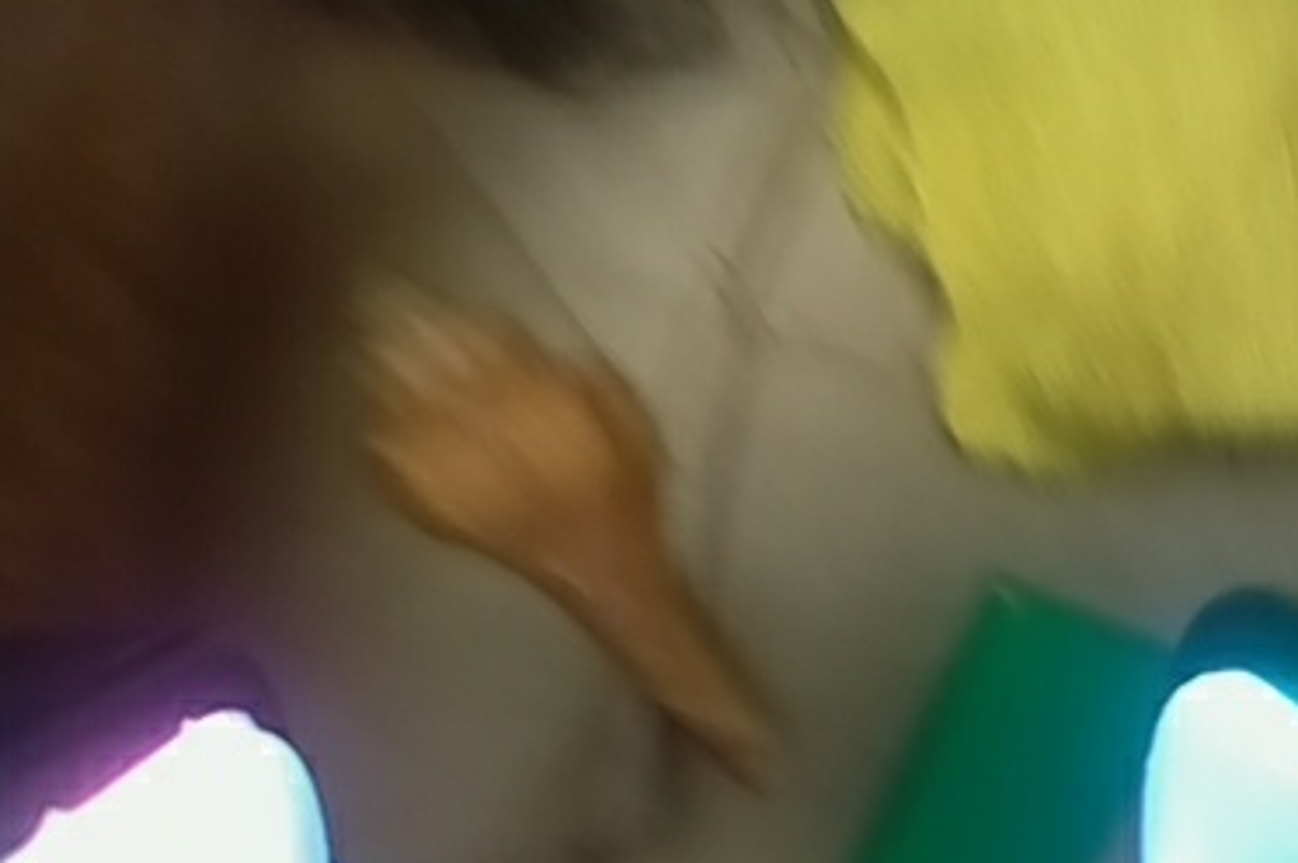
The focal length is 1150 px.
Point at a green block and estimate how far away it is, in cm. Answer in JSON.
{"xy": [996, 802], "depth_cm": 16.1}
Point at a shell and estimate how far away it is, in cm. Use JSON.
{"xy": [544, 513], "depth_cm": 15.8}
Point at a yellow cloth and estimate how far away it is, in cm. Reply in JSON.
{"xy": [1244, 109], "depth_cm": 12.0}
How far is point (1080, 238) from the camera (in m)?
0.133
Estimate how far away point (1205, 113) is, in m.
0.123
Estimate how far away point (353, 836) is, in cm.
17.2
